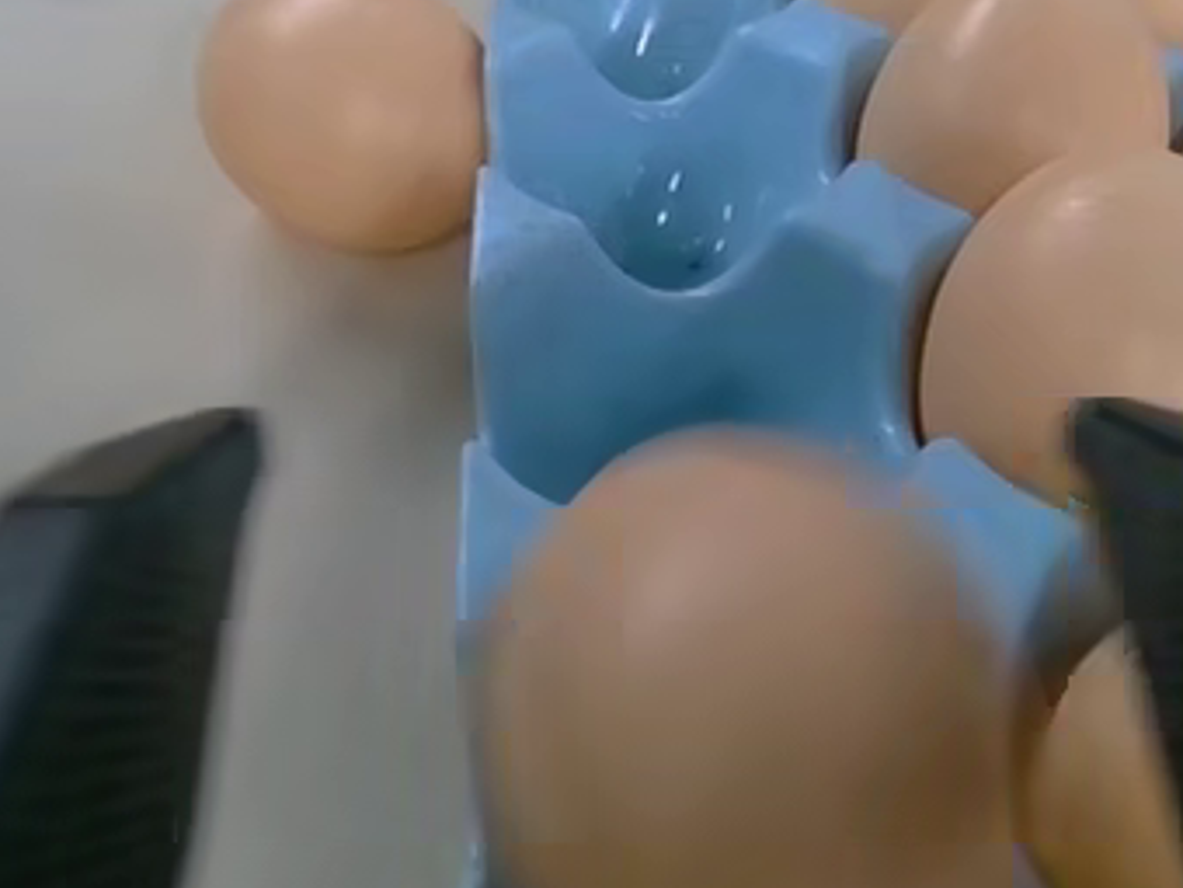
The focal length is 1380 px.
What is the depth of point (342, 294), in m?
0.20
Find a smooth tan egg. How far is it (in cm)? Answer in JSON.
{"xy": [742, 698], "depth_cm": 9.2}
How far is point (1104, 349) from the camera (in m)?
0.14
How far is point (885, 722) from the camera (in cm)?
9.3
